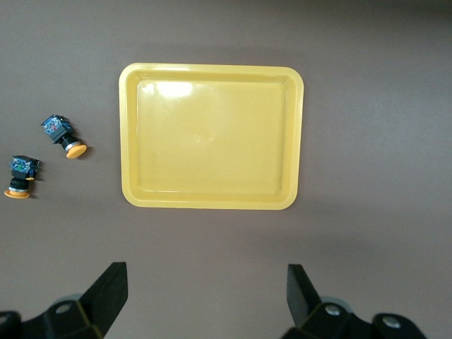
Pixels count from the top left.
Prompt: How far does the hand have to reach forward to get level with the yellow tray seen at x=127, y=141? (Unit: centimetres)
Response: 35.5 centimeters

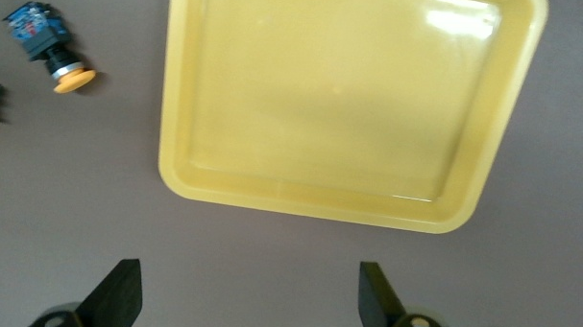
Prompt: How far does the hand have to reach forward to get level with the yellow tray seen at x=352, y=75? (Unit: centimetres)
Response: 22.2 centimeters

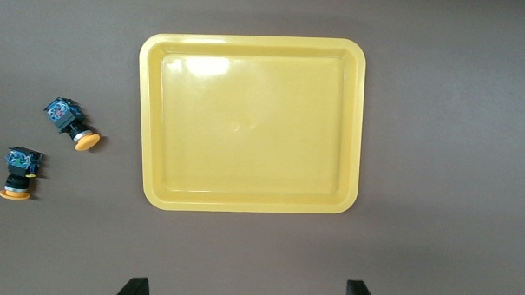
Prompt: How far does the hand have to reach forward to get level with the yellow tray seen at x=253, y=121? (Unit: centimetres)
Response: 38.2 centimeters

